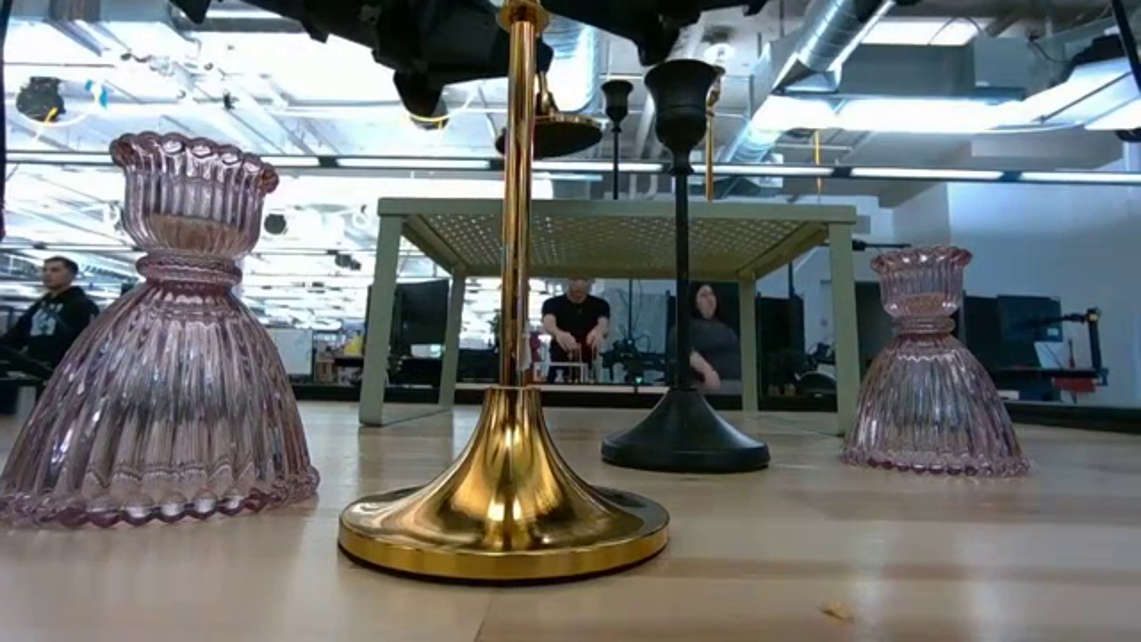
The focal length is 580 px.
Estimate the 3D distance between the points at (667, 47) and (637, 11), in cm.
4.5
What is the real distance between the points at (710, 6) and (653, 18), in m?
0.074
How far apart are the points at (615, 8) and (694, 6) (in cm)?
5.2
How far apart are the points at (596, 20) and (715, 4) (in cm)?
7.5
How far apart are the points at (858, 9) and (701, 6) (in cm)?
10.0
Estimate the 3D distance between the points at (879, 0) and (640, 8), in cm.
14.3
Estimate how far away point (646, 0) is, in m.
0.337
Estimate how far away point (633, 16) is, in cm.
37.9
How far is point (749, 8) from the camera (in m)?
0.370
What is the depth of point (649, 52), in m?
0.418
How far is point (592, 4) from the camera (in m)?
0.375
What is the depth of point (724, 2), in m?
0.357
